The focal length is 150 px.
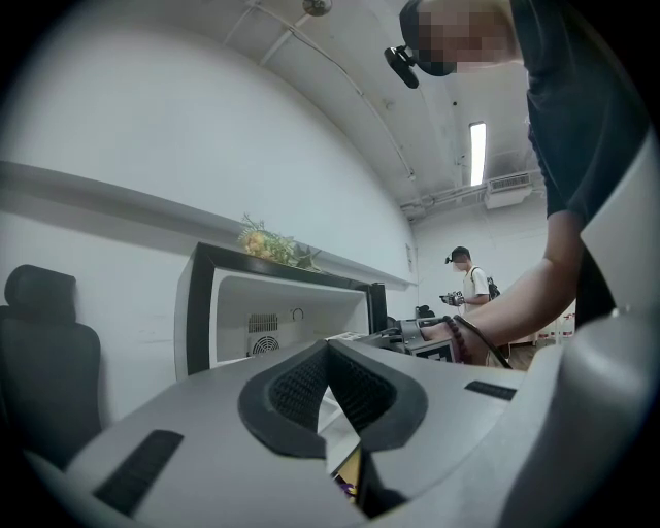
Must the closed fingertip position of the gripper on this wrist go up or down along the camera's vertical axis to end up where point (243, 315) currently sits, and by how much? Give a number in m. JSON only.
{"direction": "down", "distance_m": 0.069}

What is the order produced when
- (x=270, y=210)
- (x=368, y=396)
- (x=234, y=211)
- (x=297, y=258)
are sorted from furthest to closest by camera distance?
(x=270, y=210) → (x=234, y=211) → (x=297, y=258) → (x=368, y=396)

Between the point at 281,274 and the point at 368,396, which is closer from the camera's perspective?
the point at 368,396

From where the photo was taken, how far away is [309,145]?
105.8cm

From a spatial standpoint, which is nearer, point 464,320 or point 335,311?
point 464,320

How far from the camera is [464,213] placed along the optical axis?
2.622 meters

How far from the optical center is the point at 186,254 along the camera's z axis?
504 mm

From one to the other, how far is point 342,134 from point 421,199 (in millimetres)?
1830

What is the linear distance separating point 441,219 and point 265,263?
3.892 meters

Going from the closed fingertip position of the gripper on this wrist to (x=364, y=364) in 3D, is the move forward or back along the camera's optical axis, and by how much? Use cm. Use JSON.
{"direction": "back", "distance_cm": 3.8}

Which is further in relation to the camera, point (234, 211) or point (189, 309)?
point (234, 211)

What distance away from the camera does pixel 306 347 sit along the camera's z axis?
0.095m

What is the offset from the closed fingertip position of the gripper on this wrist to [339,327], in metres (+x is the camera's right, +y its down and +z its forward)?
(0.024, 0.136, 0.337)

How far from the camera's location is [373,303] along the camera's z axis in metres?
0.418

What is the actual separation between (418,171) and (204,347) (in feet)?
9.702

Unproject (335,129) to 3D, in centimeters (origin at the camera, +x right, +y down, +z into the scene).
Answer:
(7.4, -152.4, 143.7)

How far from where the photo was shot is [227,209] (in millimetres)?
573

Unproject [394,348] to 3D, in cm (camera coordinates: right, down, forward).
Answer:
(11.0, 14.1, 23.2)

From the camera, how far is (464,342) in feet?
0.536

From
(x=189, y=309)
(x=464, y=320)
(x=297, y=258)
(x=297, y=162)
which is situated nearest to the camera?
(x=189, y=309)

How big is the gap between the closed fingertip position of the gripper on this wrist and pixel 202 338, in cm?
12.3

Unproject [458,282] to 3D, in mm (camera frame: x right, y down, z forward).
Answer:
(2523, 350, 2529)

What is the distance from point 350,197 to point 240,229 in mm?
1055

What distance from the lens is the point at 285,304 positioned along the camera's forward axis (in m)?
0.437

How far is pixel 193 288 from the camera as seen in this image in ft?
0.372

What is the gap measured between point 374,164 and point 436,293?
8.684 feet
